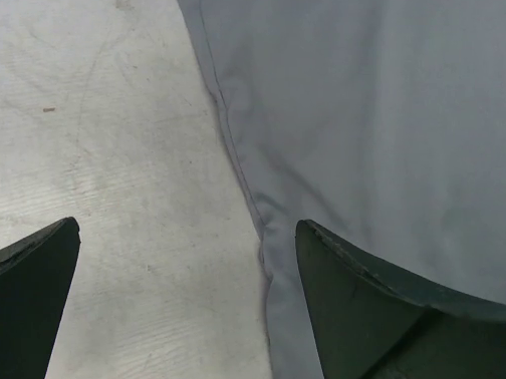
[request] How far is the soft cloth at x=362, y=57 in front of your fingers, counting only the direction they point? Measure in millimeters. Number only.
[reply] 147
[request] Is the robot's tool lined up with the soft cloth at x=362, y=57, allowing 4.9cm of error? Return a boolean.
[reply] False
